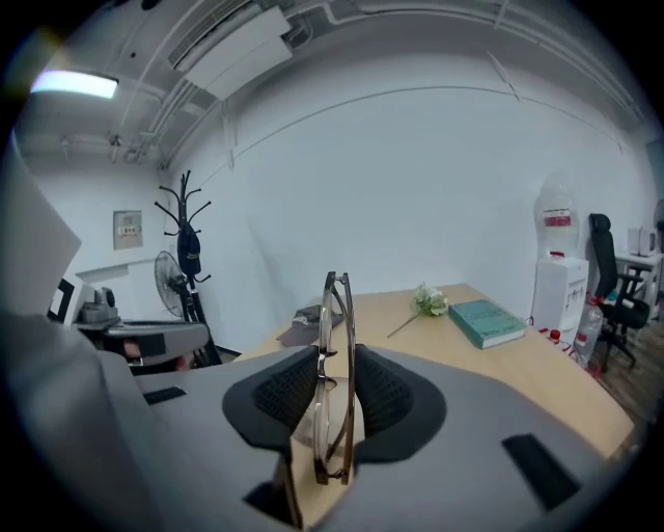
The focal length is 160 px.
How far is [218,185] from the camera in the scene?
1.499 meters

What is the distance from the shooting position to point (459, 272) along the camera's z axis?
0.919 m

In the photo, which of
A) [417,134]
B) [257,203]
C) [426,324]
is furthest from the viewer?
[257,203]

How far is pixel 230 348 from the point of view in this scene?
188.6 cm

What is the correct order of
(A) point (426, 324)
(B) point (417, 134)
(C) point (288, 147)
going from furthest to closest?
1. (C) point (288, 147)
2. (B) point (417, 134)
3. (A) point (426, 324)

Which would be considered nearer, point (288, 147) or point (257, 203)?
point (288, 147)

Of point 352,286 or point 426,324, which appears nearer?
point 426,324

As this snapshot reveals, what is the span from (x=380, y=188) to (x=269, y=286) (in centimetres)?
125.6

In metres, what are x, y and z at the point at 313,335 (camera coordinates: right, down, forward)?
(-0.076, 0.265, 0.577)

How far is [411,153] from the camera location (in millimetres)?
895

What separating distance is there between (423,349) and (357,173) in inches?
44.26

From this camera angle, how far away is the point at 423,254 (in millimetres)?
978

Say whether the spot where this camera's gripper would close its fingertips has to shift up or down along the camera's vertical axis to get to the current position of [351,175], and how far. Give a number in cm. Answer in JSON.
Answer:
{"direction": "up", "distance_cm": 72.0}

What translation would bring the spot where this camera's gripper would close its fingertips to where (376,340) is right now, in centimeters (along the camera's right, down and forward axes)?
(16.0, 21.3, 41.9)

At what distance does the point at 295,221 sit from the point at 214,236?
1184 mm

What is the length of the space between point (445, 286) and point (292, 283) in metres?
1.197

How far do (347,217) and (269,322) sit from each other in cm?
127.0

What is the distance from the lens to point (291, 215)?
123.9cm

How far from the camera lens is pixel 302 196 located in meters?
1.186

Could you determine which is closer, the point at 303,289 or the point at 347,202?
the point at 347,202

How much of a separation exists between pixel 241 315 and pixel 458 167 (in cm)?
245.5

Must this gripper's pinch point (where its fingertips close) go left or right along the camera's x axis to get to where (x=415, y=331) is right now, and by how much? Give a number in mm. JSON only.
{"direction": "right", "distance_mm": 313}

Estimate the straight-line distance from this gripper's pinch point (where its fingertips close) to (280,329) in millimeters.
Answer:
707

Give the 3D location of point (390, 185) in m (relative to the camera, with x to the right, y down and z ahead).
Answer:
(0.392, -0.558, 0.977)

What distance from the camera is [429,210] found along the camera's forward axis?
925 mm

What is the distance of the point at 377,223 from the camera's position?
104.5cm

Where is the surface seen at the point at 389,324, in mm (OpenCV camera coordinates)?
(236, 245, 620)
